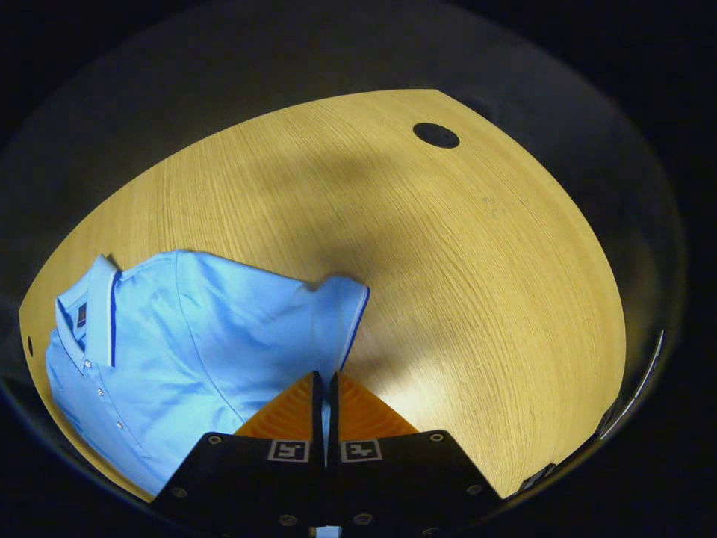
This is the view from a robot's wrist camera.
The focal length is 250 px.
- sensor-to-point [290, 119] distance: 21.0 cm
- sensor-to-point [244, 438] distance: 5.6 cm
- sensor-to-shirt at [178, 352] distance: 12.5 cm
